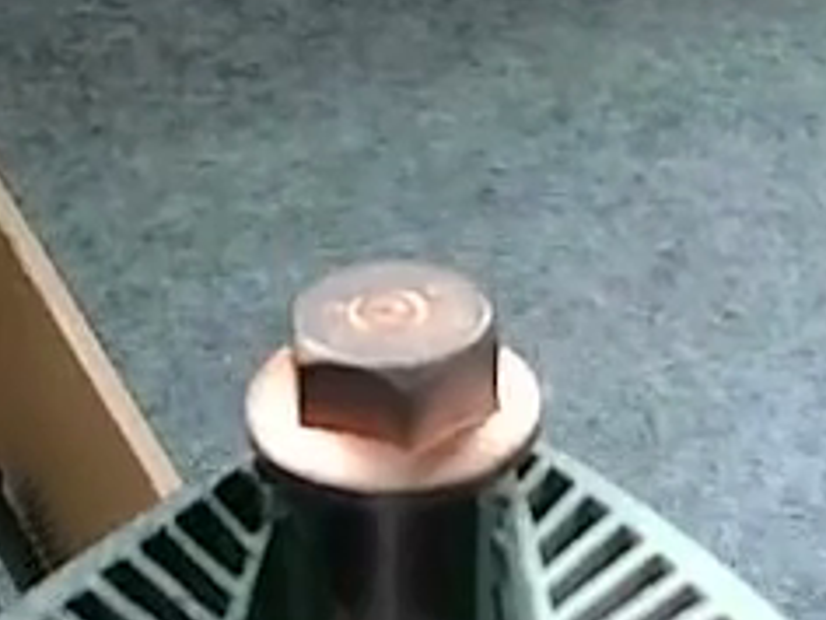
Input: With the gripper opened to 4 cm, will the bolt @ (393, 345) fit between the fingers?
(A) No (B) Yes
Output: B
